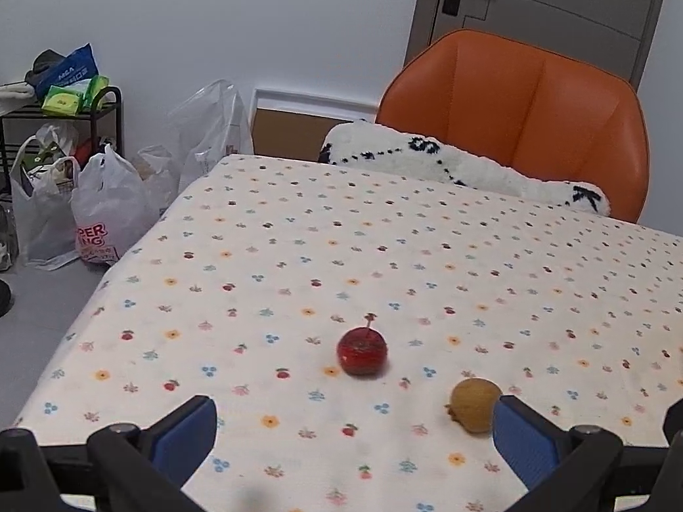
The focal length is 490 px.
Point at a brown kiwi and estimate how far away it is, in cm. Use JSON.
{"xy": [474, 404], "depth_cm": 23.1}
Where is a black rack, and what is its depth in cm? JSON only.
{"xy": [3, 144], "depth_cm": 157.8}
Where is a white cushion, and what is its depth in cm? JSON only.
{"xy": [460, 166], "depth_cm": 74.7}
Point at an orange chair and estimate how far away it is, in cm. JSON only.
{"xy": [520, 124], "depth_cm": 80.7}
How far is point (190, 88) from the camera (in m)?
1.574
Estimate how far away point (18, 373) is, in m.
1.055
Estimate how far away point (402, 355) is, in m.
0.274
